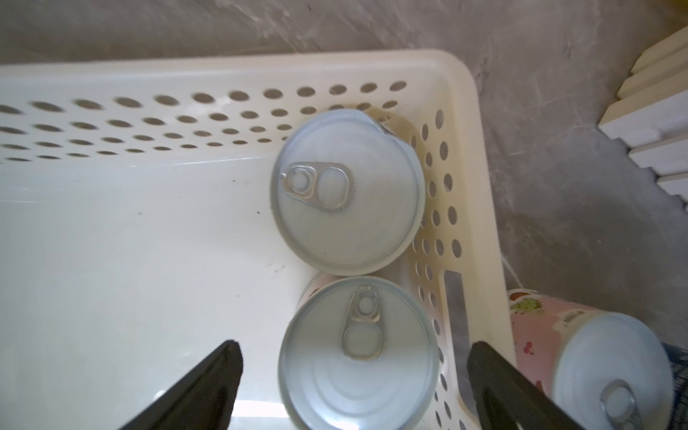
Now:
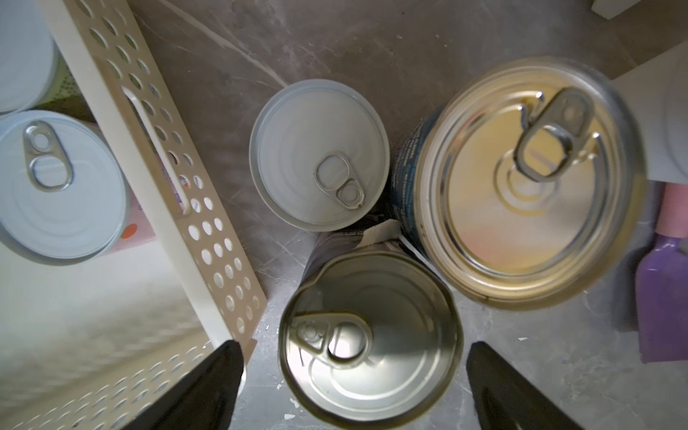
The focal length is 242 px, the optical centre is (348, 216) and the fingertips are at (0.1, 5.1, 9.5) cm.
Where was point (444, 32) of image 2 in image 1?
[633, 248]
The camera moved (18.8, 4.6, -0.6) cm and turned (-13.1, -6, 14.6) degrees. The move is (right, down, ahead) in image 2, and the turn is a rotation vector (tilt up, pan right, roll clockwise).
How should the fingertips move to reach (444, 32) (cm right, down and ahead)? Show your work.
Match in image 1: (633, 248)
Lens distortion: small
With the camera's turn undone = (633, 248) rotated by (13.1, 6, -14.6) degrees = (705, 103)
Shift in x = 705 - 444 = 261 px
Pixels from centre = 705 - 348 = 357 px
Depth = (focal length * move right - pixels from centre * move ahead) / shift = (242 * 18.8 - 357 * (-0.6)) / 261 = (4549.6 - (-214.2)) / 261 = 4763.8 / 261 = 18.3 cm
Right of the camera ~ 7.3 cm
Down from the camera ~ -13.0 cm
From the fingertips = (right, down, depth) - fingertips = (7.3, -13.0, 18.3) - (0.1, 5.1, 9.5) = (7.2, -18.1, 8.8) cm
Between the fingers? no
